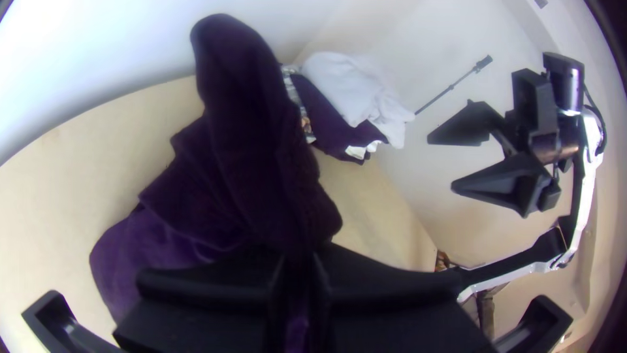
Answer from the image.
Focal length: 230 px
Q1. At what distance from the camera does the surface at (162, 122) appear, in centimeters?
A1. 28.8 centimeters

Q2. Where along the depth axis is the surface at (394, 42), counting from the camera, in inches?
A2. 51.4 inches

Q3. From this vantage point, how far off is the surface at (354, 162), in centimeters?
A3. 53.2 centimeters

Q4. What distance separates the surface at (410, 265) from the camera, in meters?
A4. 0.487 meters

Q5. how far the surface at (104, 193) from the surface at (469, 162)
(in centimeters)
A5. 186.0 centimeters

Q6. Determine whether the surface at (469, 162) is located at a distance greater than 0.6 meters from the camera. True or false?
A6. true

